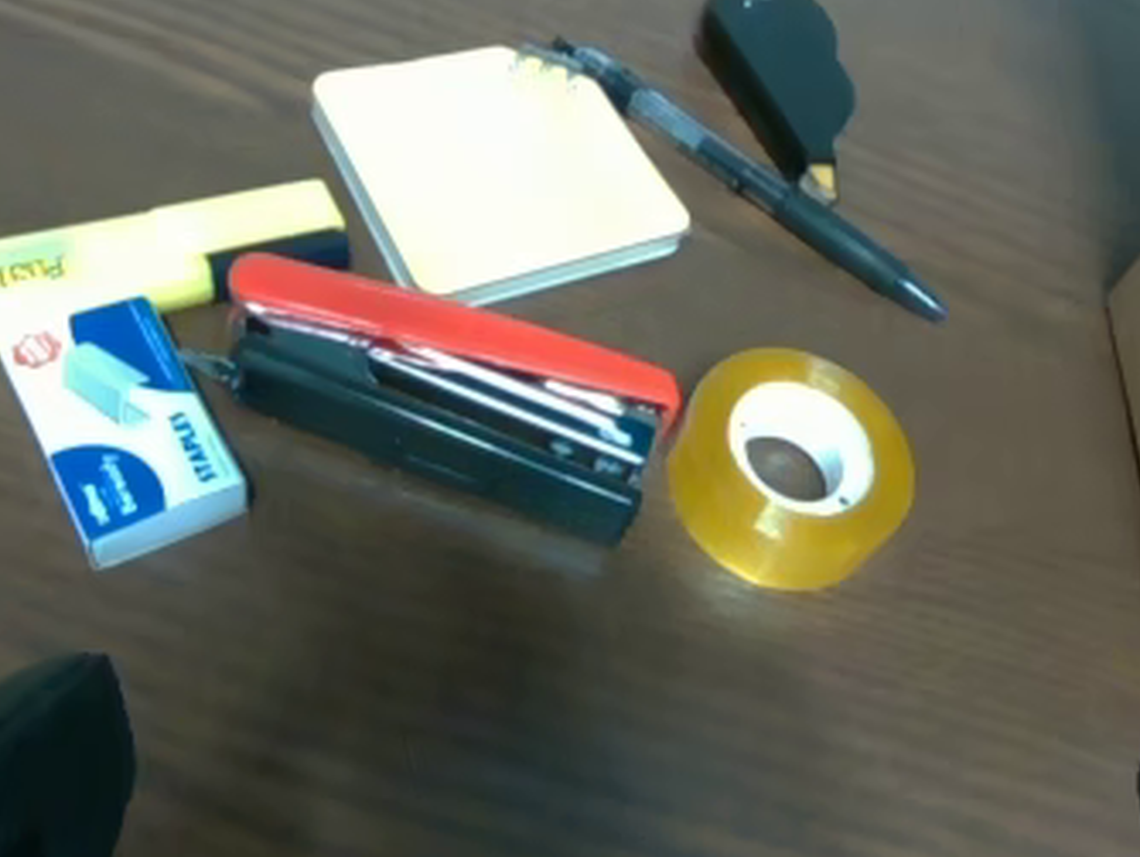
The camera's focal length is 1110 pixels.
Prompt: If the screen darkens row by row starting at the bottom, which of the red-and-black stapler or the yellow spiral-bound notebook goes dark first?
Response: The red-and-black stapler.

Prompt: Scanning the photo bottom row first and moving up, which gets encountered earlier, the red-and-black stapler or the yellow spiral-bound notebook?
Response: The red-and-black stapler.

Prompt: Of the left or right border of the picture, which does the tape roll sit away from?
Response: Left.

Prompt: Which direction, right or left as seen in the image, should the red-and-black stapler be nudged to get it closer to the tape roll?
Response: Right.

